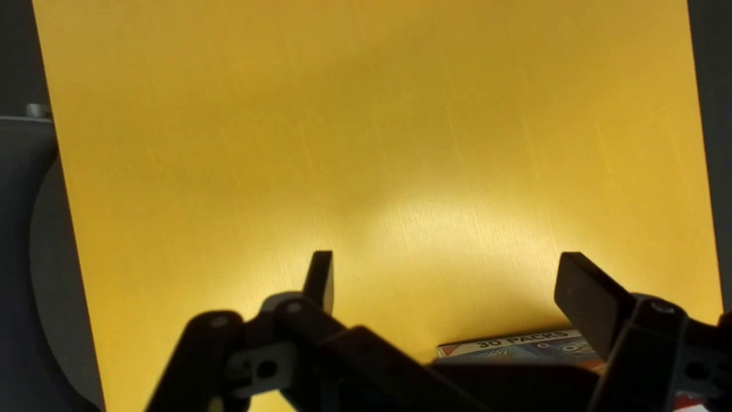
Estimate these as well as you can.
(1) Work out how far pixel 597,292 is from the camera's viewpoint. Roughly is fine. Write numbers in words.
Solution: thirteen centimetres
(2) Work out how far pixel 127,212 is from the camera's viewpoint. Roughly is fine. Write numbers in words.
Solution: sixty centimetres
(3) Work out how far pixel 99,218 is from the camera's viewpoint. Roughly is fine. Write numbers in words.
Solution: fifty-nine centimetres
(4) Work out how far pixel 545,150 is from the camera's viewpoint. Roughly is fine. Write numbers in words.
Solution: sixty centimetres
(5) Work out how far pixel 178,147 is from the camera's viewpoint. Roughly is fine. Write numbers in words.
Solution: fifty-nine centimetres
(6) Work out how far pixel 99,209 is from the camera's viewpoint. Roughly is fine. Write numbers in words.
Solution: fifty-nine centimetres
(7) distance camera pixel 629,213
Roughly is fine. Write numbers in words.
Solution: sixty-one centimetres
